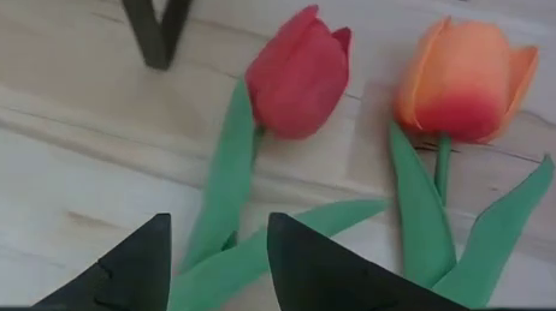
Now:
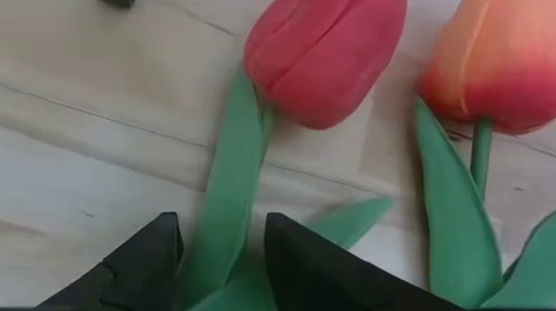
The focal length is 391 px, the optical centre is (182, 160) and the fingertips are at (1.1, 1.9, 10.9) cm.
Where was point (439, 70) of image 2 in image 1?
[401, 96]
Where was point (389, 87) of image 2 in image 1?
[370, 111]
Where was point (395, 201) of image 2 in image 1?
[376, 201]
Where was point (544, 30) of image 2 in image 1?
[474, 63]
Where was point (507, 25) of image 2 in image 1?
[445, 60]
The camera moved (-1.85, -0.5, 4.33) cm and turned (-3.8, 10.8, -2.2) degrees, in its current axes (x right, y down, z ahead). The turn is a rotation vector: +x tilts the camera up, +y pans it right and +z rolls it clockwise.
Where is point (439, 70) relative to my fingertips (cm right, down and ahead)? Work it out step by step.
Match in image 1: (401, 96)
Lens distortion: small
Without the rotation = (401, 96) rotated by (3.8, -10.8, 2.2) degrees = (317, 82)
Parallax in x = 317 - 439 = -122 px
Pixels from centre = 317 - 182 = 135 px
Depth = (focal length * move right - pixels from centre * move ahead) / parallax = (391 * (-1.85) - 135 * 4.33) / (-122) = (-723.35 - 584.55) / (-122) = -1307.9 / (-122) = 10.7 cm
Right of the camera = (x - centre x) * depth / focal length = (439 - 182) * 10.7 / 391 = 7.0 cm
Down from the camera = (y - centre y) * depth / focal length = (70 - 160) * 10.7 / 391 = -2.5 cm
From the fingertips = (right, down, depth) - fingertips = (7.0, -2.5, 10.7) - (1.1, 1.9, 10.9) = (5.9, -4.4, -0.2) cm
Would closing now pinch that exact spot? no
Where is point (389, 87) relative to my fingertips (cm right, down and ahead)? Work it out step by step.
Match in image 1: (370, 111)
Lens distortion: small
Without the rotation = (370, 111) rotated by (3.8, -10.8, 2.2) degrees = (289, 94)
Parallax in x = 289 - 389 = -100 px
Pixels from centre = 289 - 182 = 107 px
Depth = (focal length * move right - pixels from centre * move ahead) / parallax = (391 * (-1.85) - 107 * 4.33) / (-100) = (-723.35 - 463.31) / (-100) = -1186.66 / (-100) = 11.9 cm
Right of the camera = (x - centre x) * depth / focal length = (389 - 182) * 11.9 / 391 = 6.3 cm
Down from the camera = (y - centre y) * depth / focal length = (87 - 160) * 11.9 / 391 = -2.2 cm
From the fingertips = (right, down, depth) - fingertips = (6.3, -2.2, 11.9) - (1.1, 1.9, 10.9) = (5.2, -4.1, 1.0) cm
Would closing now pinch that exact spot? no
